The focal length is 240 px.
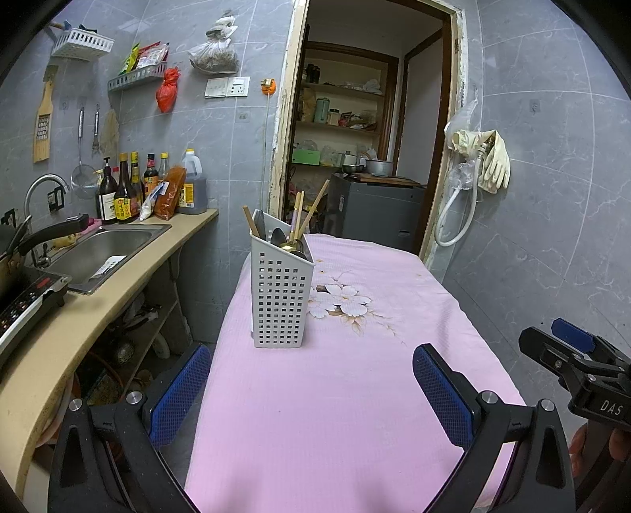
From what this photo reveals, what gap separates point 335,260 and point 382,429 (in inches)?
16.91

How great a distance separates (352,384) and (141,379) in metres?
0.899

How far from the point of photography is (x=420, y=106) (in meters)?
1.420

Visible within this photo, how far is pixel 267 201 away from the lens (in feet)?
3.098

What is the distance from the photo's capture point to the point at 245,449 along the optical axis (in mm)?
184

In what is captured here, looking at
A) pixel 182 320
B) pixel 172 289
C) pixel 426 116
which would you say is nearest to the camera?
pixel 172 289

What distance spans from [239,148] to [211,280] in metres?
0.598

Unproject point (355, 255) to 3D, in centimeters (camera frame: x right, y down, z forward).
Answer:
(10.6, -0.3, 64.5)

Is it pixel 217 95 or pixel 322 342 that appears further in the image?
pixel 217 95

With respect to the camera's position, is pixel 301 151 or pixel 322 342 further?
pixel 301 151

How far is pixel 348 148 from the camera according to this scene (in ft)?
6.937

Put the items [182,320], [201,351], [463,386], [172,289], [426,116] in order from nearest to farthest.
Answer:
[463,386]
[201,351]
[172,289]
[182,320]
[426,116]

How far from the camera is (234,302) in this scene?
1.349 feet

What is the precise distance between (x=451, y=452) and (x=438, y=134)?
1.176 metres

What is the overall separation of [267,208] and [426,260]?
0.766 metres

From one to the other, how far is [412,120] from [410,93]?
278 mm

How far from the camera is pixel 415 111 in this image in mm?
1502

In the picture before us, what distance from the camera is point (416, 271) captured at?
63.4 centimetres

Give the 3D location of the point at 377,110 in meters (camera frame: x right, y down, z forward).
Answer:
(0.585, -1.387, 1.967)

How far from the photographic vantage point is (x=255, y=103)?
77.4 cm

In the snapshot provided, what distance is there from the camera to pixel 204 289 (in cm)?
107.0

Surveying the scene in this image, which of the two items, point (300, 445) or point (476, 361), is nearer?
point (300, 445)

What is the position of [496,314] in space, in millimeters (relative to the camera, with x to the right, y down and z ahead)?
(670, 196, 701)
